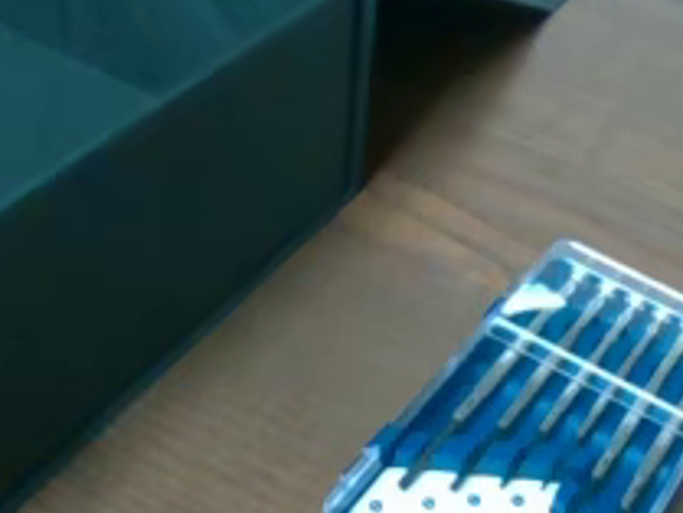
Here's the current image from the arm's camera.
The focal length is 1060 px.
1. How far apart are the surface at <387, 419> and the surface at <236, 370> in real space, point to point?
~4.4 centimetres
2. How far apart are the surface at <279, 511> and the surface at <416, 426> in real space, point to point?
~4.2 centimetres
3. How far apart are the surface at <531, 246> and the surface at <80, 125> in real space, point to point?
~15.4 centimetres
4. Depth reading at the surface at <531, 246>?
Its depth is about 34.7 centimetres.
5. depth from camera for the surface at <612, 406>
Looks like 28.6 centimetres.
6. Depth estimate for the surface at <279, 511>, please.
Its depth is about 26.6 centimetres.
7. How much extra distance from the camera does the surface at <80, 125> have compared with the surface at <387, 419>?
Depth difference is 8.3 centimetres.
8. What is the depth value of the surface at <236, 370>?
Roughly 30.1 centimetres from the viewpoint.
